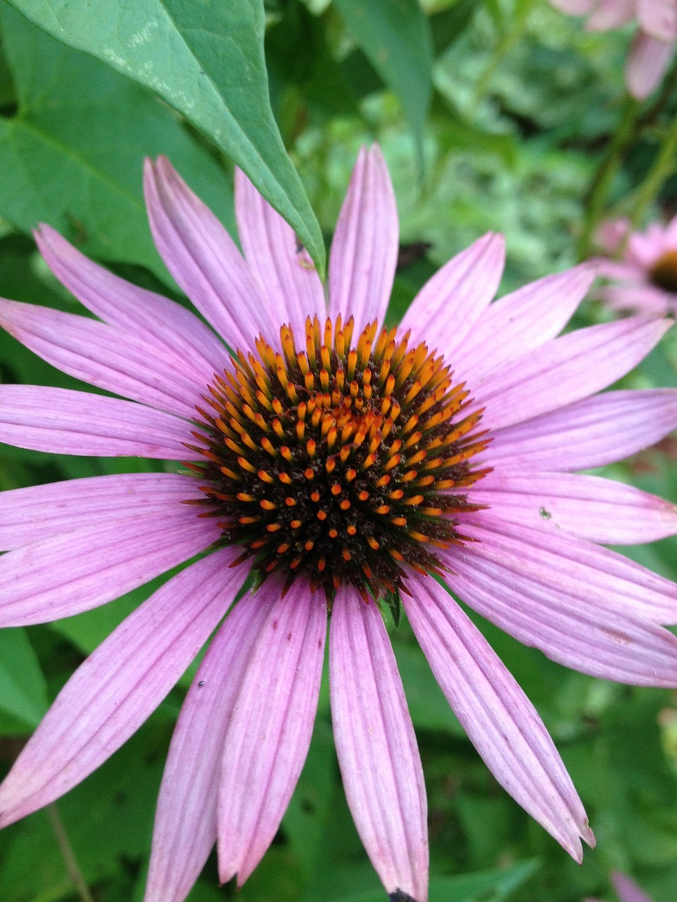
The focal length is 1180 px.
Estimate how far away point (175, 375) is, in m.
0.153
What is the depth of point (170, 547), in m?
0.143
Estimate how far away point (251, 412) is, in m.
0.149
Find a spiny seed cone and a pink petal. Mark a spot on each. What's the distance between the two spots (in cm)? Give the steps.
Spiny seed cone: at (338, 457), depth ≈ 15.0 cm
Pink petal: at (271, 726), depth ≈ 13.2 cm
Gap across the image ≈ 3.1 cm
Depth gap = 15.0 - 13.2 = 1.8 cm
Total distance = √(gap across the image² + depth gap²) = √(3.1² + 1.8²) = 3.6 cm
